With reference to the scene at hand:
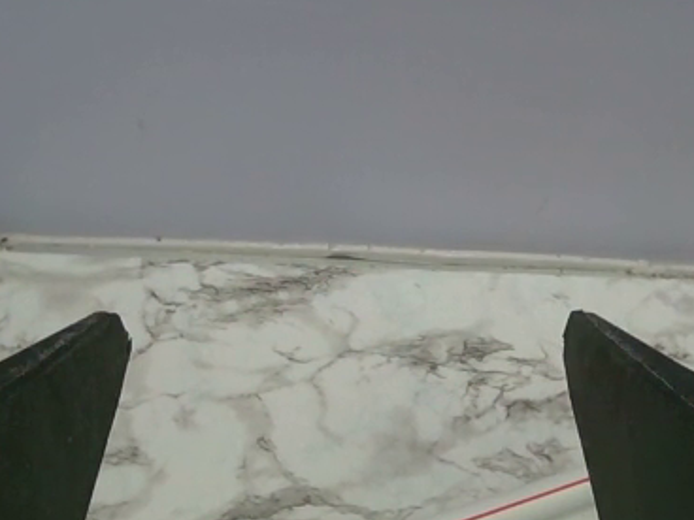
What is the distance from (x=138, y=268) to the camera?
1.977 ft

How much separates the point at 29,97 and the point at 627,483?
492 mm

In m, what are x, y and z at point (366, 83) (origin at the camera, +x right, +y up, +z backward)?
(0.013, 0.116, -0.484)

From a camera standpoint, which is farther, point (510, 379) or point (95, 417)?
point (510, 379)

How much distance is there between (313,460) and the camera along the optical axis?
515mm

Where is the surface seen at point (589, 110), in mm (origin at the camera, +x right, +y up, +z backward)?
(166, 102, -495)

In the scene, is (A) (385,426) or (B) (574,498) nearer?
(B) (574,498)

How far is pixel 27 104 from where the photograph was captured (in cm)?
51.1

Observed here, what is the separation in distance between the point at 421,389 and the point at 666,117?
0.260 m

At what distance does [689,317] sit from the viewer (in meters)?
0.597

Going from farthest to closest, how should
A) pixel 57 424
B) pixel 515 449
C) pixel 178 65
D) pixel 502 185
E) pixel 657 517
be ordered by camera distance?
pixel 502 185 > pixel 515 449 > pixel 178 65 > pixel 57 424 > pixel 657 517

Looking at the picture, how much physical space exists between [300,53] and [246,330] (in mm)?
219

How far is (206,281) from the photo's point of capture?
0.598 meters

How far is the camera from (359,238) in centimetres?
61.7

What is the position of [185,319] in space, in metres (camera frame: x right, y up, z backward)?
(-0.124, -0.045, -0.576)

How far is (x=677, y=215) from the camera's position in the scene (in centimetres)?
58.2

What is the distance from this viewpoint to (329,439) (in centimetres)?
52.4

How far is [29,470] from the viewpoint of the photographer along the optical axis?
11.2cm

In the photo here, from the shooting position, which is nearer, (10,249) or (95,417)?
(95,417)

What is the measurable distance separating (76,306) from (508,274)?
0.347 metres

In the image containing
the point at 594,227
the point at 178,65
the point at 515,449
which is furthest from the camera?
the point at 594,227

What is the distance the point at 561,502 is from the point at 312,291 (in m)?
0.243

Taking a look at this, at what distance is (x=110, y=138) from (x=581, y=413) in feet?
1.524
